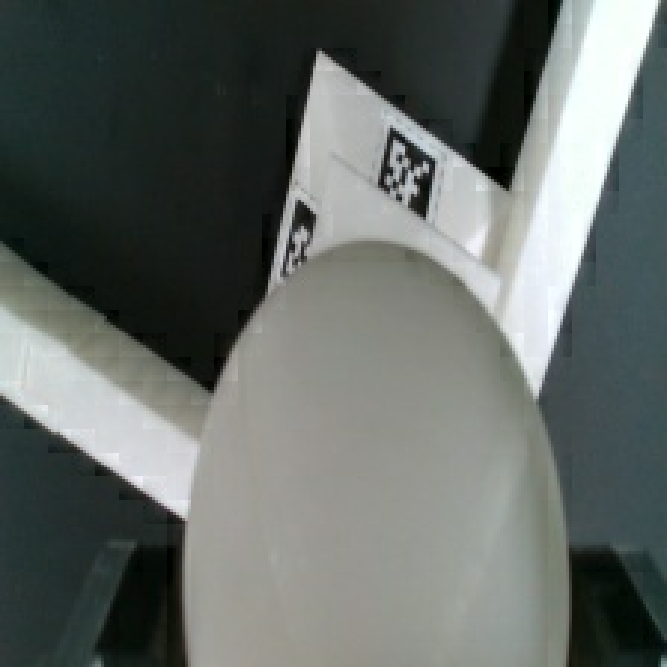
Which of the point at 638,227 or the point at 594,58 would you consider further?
the point at 638,227

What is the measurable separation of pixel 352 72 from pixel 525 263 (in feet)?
0.26

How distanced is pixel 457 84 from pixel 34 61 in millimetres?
175

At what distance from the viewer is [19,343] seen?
0.18 metres

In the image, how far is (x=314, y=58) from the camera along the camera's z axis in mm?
192

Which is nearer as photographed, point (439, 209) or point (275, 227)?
point (439, 209)

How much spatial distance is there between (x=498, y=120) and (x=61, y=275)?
0.19 meters

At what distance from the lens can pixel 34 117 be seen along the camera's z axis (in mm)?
198

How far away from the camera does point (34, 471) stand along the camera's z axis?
0.725 ft

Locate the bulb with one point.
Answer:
(373, 448)

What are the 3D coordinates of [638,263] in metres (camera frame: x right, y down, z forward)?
(0.128, -0.015, 0.201)

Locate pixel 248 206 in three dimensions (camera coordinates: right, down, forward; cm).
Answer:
(-3.8, -2.9, 20.1)

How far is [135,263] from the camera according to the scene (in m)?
0.21

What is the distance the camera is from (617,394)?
0.687ft

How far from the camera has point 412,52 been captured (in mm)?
191

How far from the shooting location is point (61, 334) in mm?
183

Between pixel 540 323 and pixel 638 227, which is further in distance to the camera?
pixel 638 227
